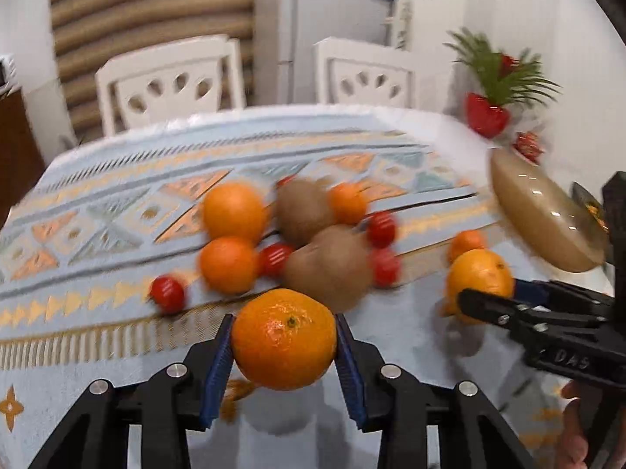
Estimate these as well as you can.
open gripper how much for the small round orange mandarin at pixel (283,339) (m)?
0.041 metres

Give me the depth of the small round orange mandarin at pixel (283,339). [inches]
3.6 inches

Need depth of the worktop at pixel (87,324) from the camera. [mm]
170 millimetres

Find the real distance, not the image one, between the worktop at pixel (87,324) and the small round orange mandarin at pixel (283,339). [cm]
17.9 centimetres

